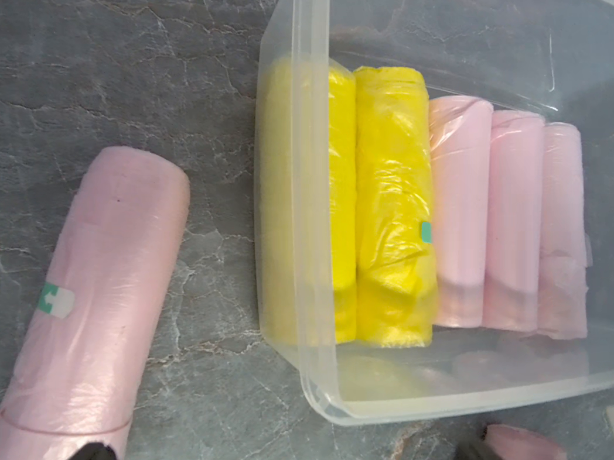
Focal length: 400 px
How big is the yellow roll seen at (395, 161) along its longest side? About 13.9 cm
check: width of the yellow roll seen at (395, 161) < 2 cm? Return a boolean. False
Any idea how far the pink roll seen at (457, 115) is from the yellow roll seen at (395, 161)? About 5.8 cm
